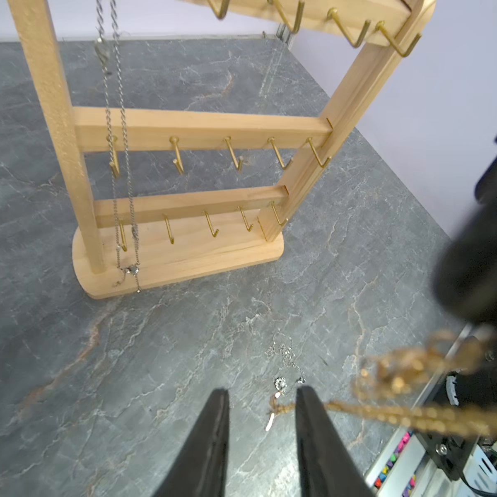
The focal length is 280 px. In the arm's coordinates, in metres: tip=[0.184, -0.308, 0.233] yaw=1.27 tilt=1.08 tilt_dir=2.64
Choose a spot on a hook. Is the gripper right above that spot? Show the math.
Hook: at (354, 44)
Going straight down, the gripper lands at: (179, 424)
Offset right in the picture ≈ 0.040 m
Offset up in the picture ≈ 0.165 m
Picture right, in the arm's axes = (cos(yaw), sin(yaw)) = (cos(1.27), sin(1.27)) = (0.296, 0.955)
Picture up, in the arm's axes = (-sin(yaw), cos(yaw)) = (-0.955, 0.296)
Move = offset right × picture right + offset up × picture up = 0.040 × (0.296, 0.955) + 0.165 × (-0.955, 0.296) = (-0.146, 0.087) m
New position = tip + move = (0.184, -0.308) + (-0.146, 0.087) = (0.038, -0.221) m
Length of the move = √((-0.146)² + 0.087²) = 0.170 m
Lined up (within 0.02 m)? 0.170 ≥ 0.02, so no
